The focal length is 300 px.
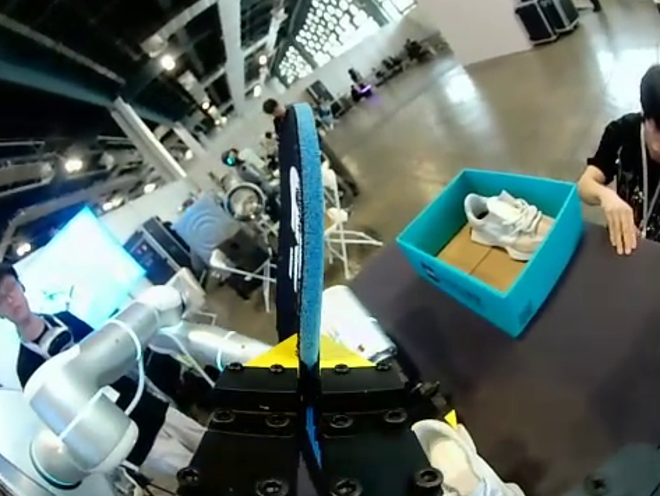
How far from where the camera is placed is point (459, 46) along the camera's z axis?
4444 mm

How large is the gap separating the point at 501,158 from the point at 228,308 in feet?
11.80

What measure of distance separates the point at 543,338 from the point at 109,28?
6.01m

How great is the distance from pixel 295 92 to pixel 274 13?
233.5cm

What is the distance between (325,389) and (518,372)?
0.52m

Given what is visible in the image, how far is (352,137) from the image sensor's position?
5.69 meters

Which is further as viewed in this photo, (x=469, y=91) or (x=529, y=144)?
(x=469, y=91)

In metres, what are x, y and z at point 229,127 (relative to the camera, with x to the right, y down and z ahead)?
(-2.542, -3.043, 6.728)

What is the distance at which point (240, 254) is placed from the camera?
263.1 centimetres

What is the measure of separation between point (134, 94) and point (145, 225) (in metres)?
3.17

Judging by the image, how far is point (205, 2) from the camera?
3891 mm

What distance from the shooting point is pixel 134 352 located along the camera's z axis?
1.488 ft

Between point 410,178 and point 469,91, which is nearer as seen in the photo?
point 410,178

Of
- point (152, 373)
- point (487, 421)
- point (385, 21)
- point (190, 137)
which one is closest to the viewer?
point (487, 421)

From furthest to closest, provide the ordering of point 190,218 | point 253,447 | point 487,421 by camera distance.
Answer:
1. point 190,218
2. point 487,421
3. point 253,447

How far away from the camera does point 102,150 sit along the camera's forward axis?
516.6 cm

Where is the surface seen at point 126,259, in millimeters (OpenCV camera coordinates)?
(-1358, 98, 1630)

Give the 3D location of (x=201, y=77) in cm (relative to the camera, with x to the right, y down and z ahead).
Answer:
(-329.2, -438.8, 615.6)

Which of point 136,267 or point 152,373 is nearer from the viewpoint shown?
point 136,267

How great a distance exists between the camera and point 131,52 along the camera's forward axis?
3761mm

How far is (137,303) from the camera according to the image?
550 millimetres

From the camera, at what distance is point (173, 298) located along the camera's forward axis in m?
0.64

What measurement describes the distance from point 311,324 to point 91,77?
634.8cm
